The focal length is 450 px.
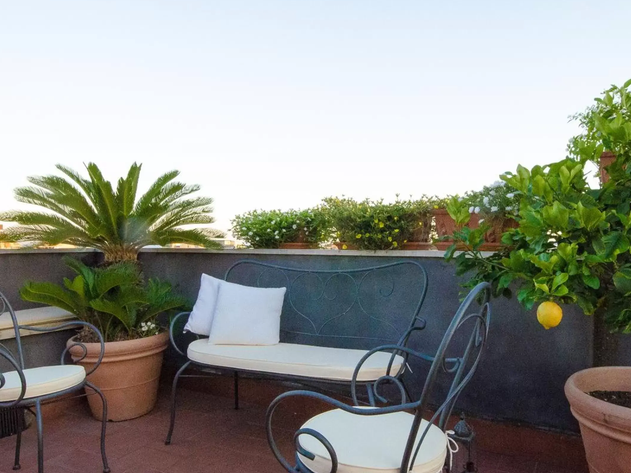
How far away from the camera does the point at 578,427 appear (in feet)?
7.78

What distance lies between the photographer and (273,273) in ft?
11.7

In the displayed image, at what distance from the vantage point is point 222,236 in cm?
414

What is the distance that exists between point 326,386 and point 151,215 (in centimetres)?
203

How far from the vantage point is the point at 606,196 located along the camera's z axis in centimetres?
170

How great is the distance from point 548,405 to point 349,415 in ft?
4.73

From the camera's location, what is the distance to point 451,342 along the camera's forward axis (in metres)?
2.79

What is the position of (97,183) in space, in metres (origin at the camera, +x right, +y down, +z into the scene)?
(-1.75, -0.43, 3.74)

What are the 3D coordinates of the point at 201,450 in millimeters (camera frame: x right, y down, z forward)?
(-656, 1243, 2718)

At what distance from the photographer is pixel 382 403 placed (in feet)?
7.99

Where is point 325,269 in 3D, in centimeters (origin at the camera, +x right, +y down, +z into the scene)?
(8, 23, 330)

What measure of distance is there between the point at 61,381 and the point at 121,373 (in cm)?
95

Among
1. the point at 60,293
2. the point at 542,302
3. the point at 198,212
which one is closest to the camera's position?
the point at 542,302

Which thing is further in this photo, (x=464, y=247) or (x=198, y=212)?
(x=198, y=212)

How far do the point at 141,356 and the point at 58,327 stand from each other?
1.76ft

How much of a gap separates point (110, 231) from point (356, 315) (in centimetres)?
217

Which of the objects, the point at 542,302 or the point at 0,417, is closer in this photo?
the point at 542,302

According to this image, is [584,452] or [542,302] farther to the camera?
[584,452]

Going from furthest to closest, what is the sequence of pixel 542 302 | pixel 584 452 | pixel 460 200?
pixel 460 200
pixel 584 452
pixel 542 302

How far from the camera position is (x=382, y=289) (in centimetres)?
303

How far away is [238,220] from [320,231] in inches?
29.1

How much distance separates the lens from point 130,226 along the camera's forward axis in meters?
3.86

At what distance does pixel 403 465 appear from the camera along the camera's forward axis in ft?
3.95
